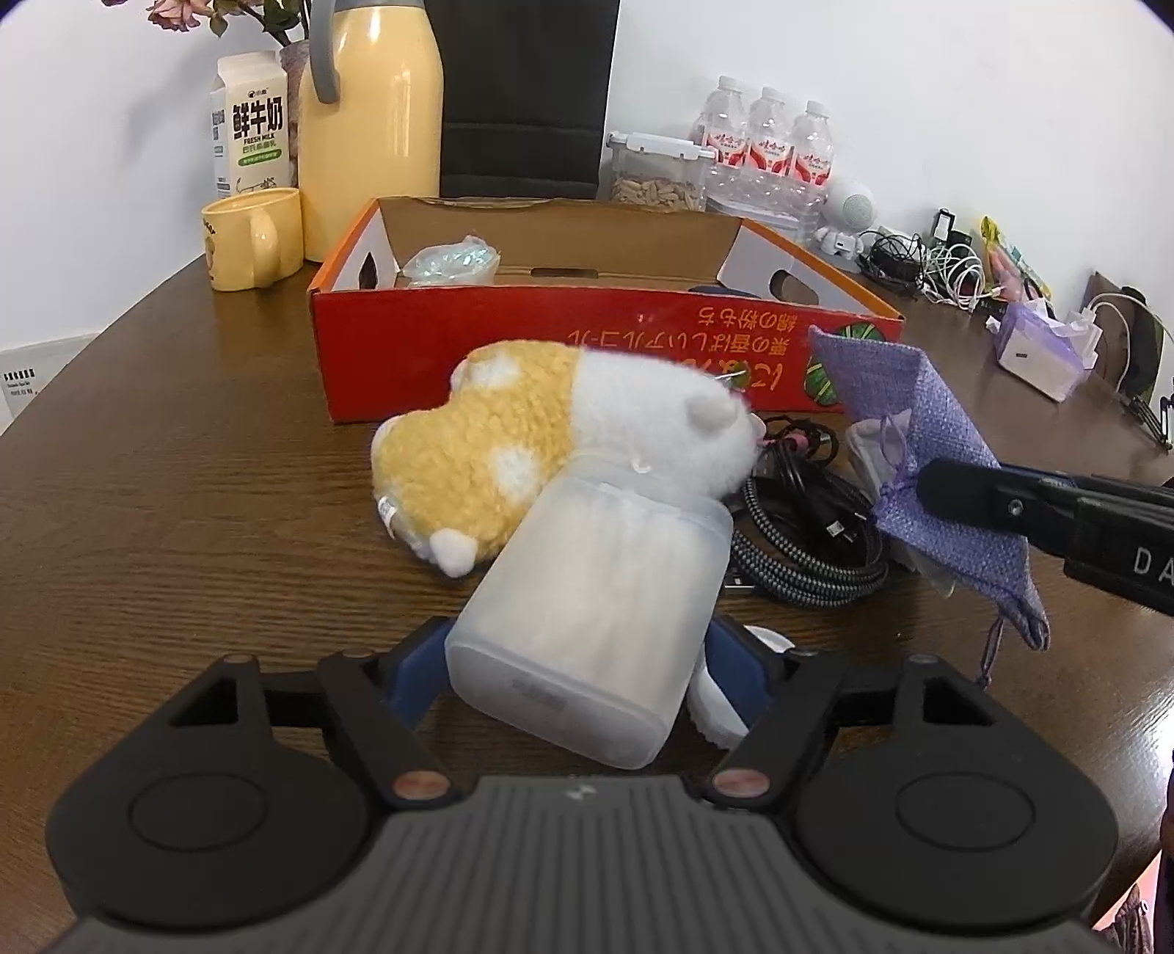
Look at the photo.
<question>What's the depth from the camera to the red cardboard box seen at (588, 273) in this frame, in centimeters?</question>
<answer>45.0 centimeters from the camera.</answer>
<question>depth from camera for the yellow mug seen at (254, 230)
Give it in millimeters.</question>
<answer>I'd say 336 millimeters.</answer>
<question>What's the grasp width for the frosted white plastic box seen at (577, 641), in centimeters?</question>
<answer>I'd say 5.6 centimeters.</answer>
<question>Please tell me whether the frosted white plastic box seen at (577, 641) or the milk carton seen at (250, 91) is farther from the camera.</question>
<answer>I'd go with the milk carton.</answer>
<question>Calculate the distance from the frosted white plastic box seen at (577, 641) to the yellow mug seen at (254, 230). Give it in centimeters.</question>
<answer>40.9 centimeters or so.</answer>
